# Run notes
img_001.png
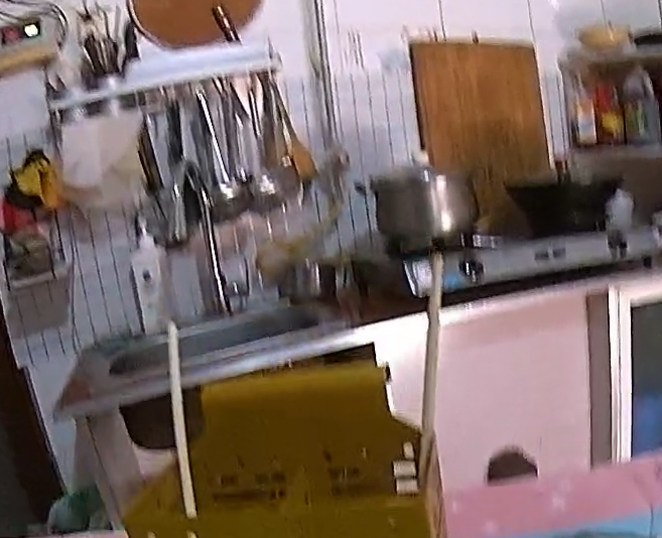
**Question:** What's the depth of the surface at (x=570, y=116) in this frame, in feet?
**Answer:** 6.4

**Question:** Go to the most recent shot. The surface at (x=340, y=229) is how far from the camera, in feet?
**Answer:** 5.6

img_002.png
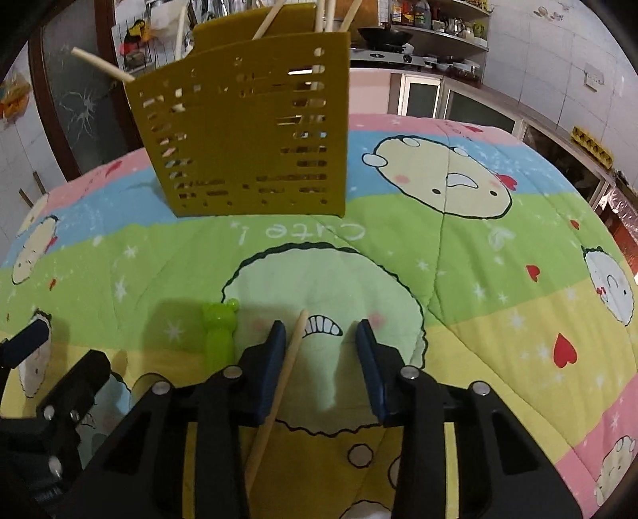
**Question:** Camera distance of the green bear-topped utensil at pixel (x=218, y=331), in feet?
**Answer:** 0.4

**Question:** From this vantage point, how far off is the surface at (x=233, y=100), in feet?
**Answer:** 0.4

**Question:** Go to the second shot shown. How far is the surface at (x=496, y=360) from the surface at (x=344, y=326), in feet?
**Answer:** 0.3

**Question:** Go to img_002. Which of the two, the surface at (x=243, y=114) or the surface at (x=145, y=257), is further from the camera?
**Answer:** surface at (x=145, y=257)

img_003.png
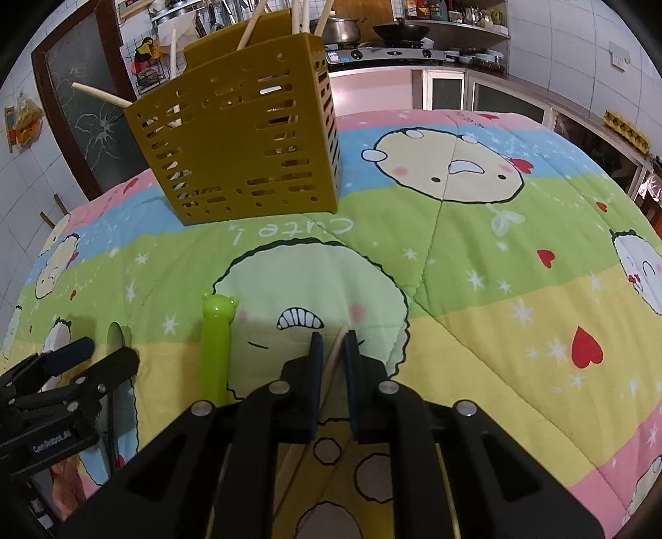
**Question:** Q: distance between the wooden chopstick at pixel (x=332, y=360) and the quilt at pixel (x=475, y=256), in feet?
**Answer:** 0.3

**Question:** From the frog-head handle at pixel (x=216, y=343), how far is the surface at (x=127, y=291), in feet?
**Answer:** 0.4

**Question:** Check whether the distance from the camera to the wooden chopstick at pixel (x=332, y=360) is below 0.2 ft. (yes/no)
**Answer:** no

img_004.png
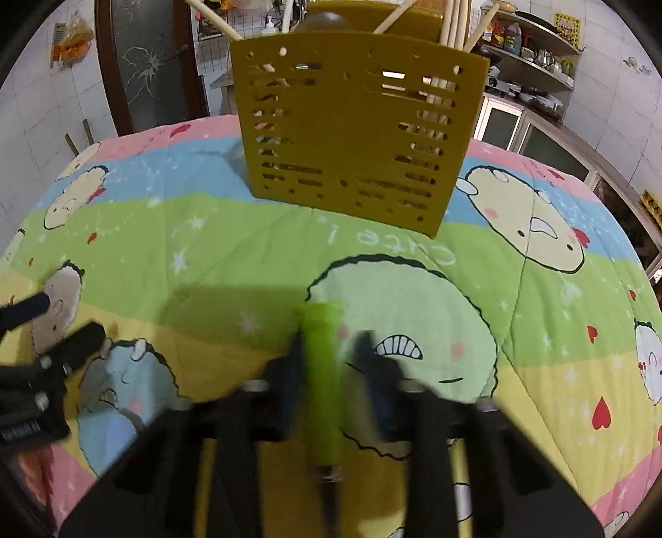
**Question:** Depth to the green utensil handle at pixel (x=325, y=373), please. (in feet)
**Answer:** 0.4

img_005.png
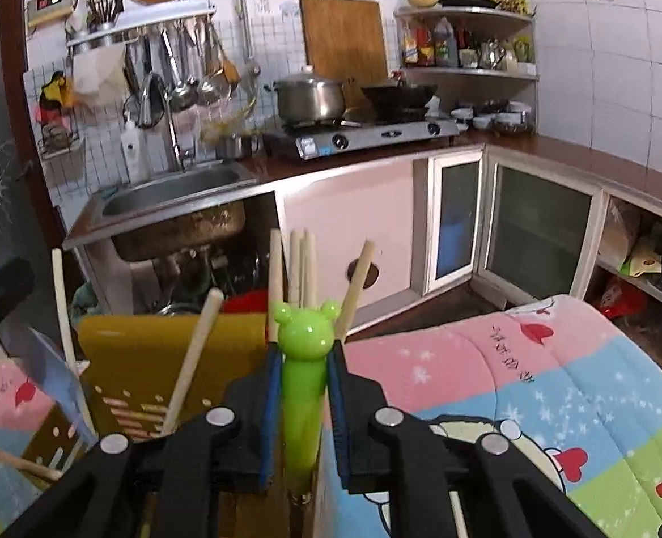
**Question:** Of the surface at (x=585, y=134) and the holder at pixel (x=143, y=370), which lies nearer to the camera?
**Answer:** holder at pixel (x=143, y=370)

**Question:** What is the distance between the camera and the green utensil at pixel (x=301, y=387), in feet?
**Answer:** 0.4

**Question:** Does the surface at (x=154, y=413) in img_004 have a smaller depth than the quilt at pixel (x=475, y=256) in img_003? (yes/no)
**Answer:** yes

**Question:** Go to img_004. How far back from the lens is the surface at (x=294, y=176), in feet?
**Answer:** 0.6

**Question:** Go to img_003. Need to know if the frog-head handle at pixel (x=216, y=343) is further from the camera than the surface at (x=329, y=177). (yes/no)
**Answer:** no

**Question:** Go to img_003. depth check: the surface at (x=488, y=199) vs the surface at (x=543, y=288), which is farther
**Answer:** surface at (x=488, y=199)

